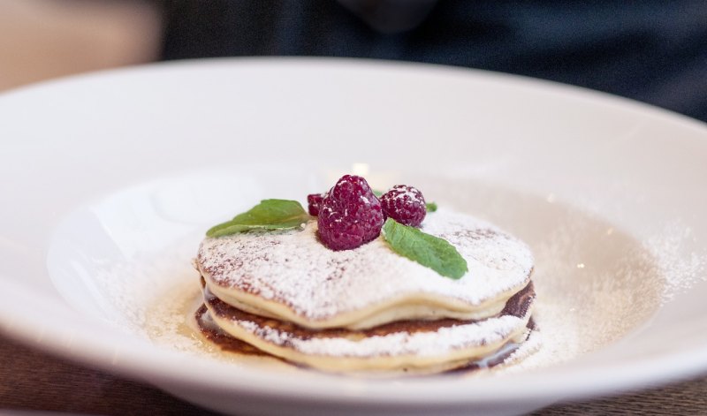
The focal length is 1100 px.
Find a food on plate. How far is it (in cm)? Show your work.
Position in the image: (367, 283)
Edge pixels: (200, 273), (534, 294)
Size in the image = √((534 − 200)² + (294 − 273)²) = 335 px
Real size ≈ 9.8 cm
Depth = focal length × real size ÷ size in the image = 1100 × 9.8 ÷ 335 = 32.2 cm
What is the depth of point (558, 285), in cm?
39.4
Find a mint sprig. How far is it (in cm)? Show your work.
Position in the image: (264, 218)
Edge pixels: (206, 231), (306, 211)
Size in the image = √((306 − 206)² + (231 − 211)²) = 102 px
Real size ≈ 3.3 cm
Depth = focal length × real size ÷ size in the image = 1100 × 3.3 ÷ 102 = 35.6 cm
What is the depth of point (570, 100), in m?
0.464
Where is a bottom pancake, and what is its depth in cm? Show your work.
Position in the image: (372, 341)
Edge pixels: (202, 333), (523, 338)
Size in the image = √((523 − 202)² + (338 − 333)²) = 321 px
Real size ≈ 9.1 cm
Depth = focal length × real size ÷ size in the image = 1100 × 9.1 ÷ 321 = 31.2 cm
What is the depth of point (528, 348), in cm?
33.7
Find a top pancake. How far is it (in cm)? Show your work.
Position in the image: (363, 276)
Edge pixels: (204, 276), (530, 271)
Size in the image = √((530 − 204)² + (276 − 271)²) = 326 px
Real size ≈ 9.5 cm
Depth = focal length × real size ÷ size in the image = 1100 × 9.5 ÷ 326 = 32.1 cm
